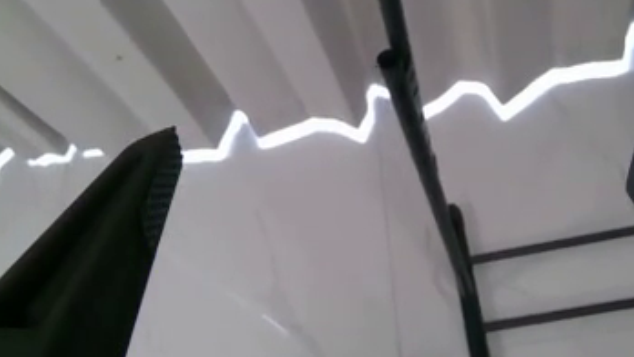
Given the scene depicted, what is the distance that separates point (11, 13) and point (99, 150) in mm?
464

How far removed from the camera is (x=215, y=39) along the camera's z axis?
3.950 feet

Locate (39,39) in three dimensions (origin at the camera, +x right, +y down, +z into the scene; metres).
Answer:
(-0.541, -0.273, 1.187)

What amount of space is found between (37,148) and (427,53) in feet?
3.407

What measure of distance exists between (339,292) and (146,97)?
1.966 ft

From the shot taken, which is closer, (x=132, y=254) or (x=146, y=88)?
(x=132, y=254)

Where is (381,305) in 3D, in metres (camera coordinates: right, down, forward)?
(0.132, 0.254, 1.180)

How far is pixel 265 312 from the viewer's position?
1.242 metres

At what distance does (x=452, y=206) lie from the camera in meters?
1.217

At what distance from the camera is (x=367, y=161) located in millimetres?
1348

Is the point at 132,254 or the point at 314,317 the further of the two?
the point at 314,317

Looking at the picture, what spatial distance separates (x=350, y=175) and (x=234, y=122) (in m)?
0.333

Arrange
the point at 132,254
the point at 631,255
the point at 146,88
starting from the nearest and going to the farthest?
the point at 132,254, the point at 631,255, the point at 146,88

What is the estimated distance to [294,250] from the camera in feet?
4.237

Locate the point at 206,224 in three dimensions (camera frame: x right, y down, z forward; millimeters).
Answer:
(-249, 108, 1384)

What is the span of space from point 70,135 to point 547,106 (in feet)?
3.713

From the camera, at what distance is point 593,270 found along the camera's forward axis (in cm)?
109.4

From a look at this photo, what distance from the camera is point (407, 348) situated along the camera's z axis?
1.126 m

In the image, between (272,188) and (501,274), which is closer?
(501,274)

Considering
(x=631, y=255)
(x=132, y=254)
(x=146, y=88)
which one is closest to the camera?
(x=132, y=254)

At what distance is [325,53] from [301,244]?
41.1cm

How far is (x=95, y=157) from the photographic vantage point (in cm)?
155.8

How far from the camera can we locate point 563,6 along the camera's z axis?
1.150 metres
